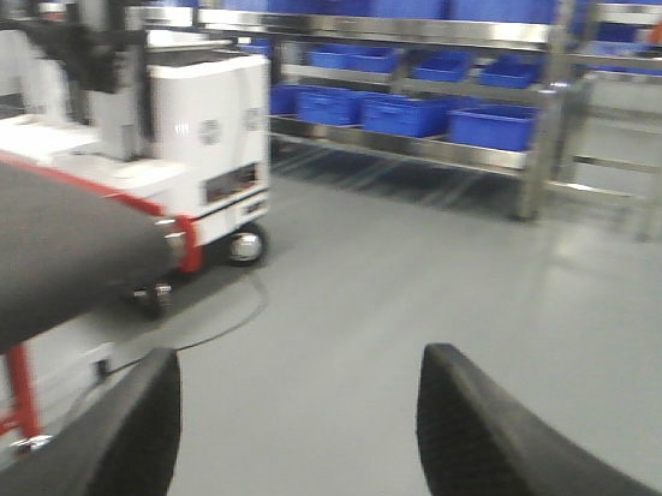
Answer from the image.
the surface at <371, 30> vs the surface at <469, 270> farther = surface at <371, 30>
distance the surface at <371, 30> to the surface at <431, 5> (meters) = 0.34
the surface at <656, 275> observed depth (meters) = 2.42
